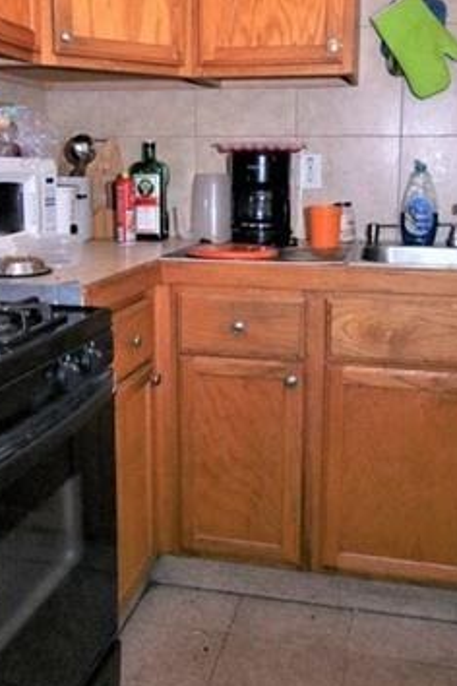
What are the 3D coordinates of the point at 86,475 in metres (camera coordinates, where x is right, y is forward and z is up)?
(-0.24, 1.30, -0.22)

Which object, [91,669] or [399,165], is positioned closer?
[91,669]

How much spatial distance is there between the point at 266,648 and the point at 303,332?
740mm

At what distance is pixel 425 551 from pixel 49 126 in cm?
165

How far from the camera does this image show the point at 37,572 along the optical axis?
117 cm

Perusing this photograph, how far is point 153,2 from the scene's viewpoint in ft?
6.13

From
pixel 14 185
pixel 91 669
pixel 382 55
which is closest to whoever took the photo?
pixel 91 669

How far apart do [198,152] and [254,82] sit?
0.90ft

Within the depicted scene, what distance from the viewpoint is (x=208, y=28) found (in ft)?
6.32

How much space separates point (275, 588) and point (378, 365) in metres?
0.66

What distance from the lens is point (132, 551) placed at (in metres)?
1.82

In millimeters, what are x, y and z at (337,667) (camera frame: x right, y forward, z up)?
(248, 1736, -720)

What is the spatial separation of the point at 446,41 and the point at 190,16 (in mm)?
719

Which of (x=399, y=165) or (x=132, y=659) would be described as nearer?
(x=132, y=659)

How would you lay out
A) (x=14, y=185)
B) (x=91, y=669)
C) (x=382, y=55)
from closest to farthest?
(x=91, y=669) → (x=14, y=185) → (x=382, y=55)

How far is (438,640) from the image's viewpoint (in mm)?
1831

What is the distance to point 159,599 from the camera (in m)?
1.99

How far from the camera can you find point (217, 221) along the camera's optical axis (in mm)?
2202

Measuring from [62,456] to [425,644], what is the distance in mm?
1086

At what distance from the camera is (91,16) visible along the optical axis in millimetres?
1785

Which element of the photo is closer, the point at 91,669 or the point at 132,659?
the point at 91,669

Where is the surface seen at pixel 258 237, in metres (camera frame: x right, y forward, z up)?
(0.09, 2.16, 0.31)

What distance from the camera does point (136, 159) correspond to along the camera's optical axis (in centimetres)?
232
